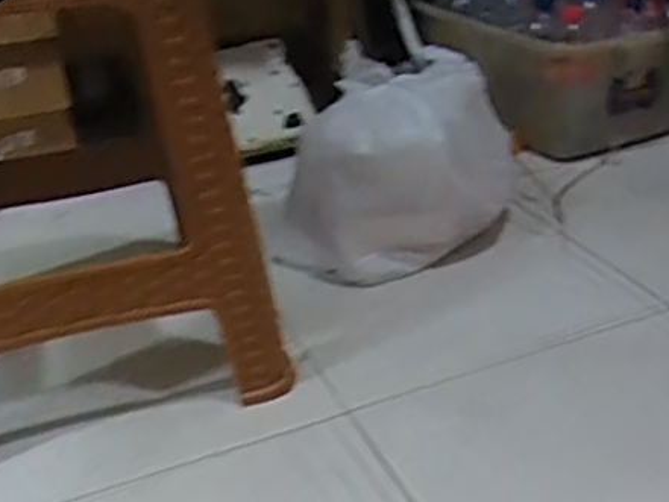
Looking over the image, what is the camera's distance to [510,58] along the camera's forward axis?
4.262 feet

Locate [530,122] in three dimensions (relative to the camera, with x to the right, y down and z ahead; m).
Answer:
(0.308, -0.203, 1.377)

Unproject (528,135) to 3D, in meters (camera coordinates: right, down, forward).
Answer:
(0.311, -0.185, 1.404)

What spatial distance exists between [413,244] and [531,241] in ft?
0.52

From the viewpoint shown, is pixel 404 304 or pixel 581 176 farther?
pixel 581 176

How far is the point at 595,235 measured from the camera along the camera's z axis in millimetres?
1277

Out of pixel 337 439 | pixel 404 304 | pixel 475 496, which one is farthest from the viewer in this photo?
pixel 404 304

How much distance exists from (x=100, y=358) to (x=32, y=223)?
35.9cm

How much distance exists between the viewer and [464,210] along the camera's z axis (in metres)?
1.01

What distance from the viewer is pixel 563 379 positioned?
0.83 metres

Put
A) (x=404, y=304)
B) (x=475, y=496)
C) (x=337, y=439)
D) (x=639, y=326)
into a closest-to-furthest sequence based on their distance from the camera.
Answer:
1. (x=475, y=496)
2. (x=337, y=439)
3. (x=639, y=326)
4. (x=404, y=304)

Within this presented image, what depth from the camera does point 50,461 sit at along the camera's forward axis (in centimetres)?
78.8

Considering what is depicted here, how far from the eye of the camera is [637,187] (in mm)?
1275

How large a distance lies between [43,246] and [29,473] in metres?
0.51

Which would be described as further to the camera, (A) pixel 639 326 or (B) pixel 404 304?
(B) pixel 404 304

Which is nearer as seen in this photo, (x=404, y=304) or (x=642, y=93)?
(x=404, y=304)

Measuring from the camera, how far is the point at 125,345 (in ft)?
3.09

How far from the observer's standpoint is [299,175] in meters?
1.03

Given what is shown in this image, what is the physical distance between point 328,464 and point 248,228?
0.23m

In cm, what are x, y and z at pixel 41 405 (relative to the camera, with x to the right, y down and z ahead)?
(-28.3, 14.9, 85.9)

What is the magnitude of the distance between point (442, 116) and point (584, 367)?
1.041ft

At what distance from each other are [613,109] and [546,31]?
14.8 centimetres

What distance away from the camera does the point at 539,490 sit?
0.73 metres
